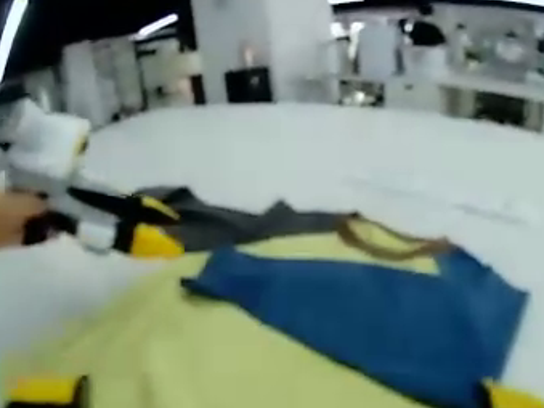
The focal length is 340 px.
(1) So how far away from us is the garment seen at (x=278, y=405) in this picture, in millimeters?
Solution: 195mm from the camera.
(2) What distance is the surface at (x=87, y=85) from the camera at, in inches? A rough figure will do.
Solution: The depth is 204in.
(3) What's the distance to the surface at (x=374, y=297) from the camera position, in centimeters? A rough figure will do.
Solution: The depth is 27cm.
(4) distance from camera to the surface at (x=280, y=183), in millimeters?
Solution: Around 556mm.
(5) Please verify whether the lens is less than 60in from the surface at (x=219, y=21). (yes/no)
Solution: No
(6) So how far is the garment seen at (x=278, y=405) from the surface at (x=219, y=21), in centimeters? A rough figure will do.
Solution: It's about 329cm.
